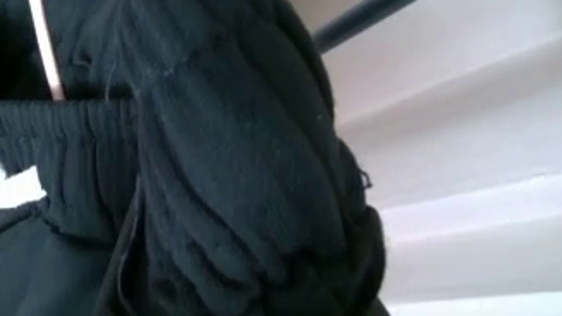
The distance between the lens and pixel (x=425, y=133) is 75.1 cm.
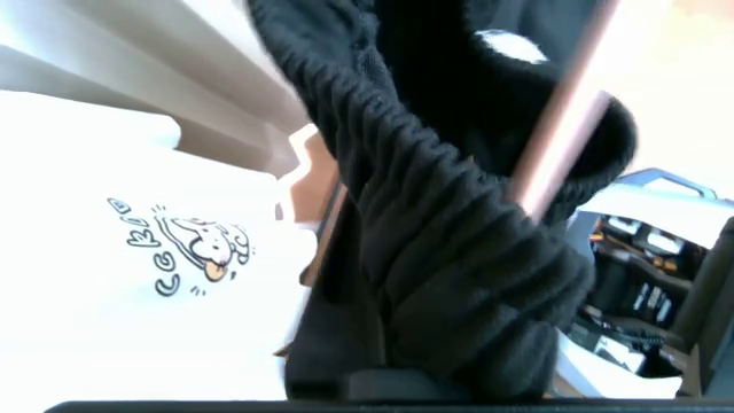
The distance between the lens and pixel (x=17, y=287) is 32.3 cm.
